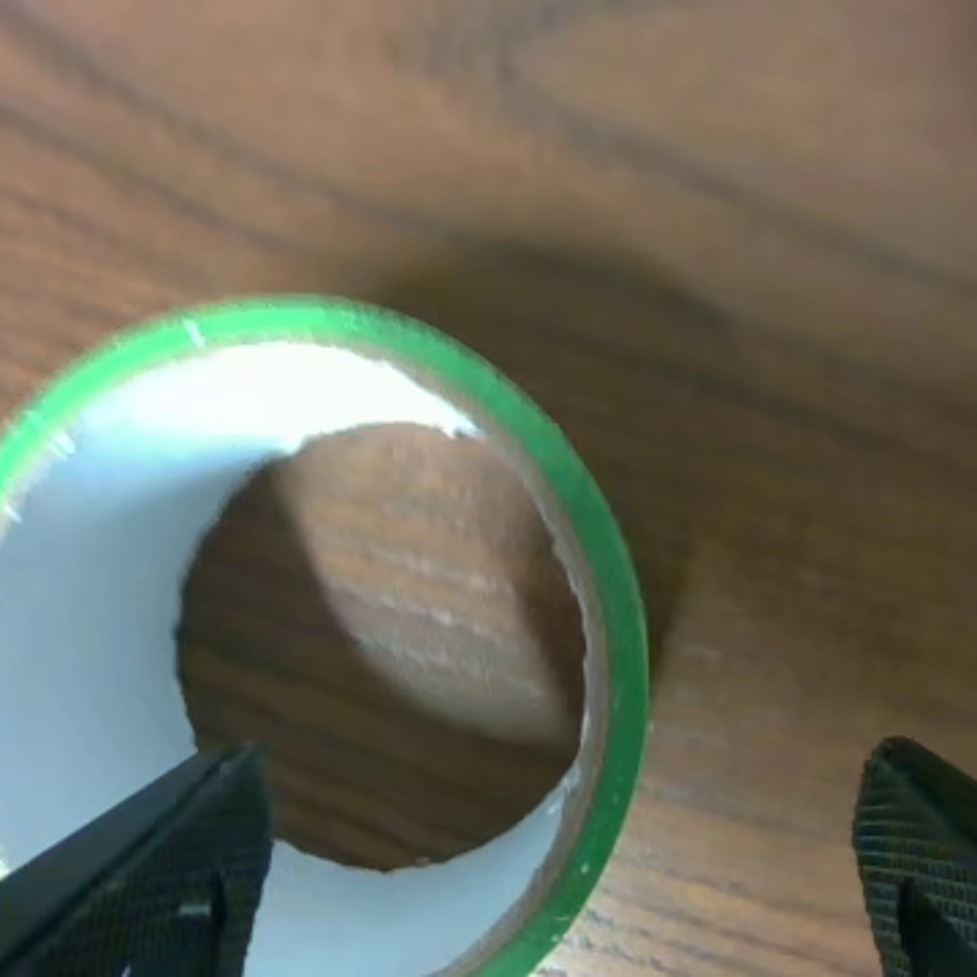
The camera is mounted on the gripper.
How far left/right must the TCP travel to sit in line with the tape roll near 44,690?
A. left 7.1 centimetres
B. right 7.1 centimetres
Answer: A
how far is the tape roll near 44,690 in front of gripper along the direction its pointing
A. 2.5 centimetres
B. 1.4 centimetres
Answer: A
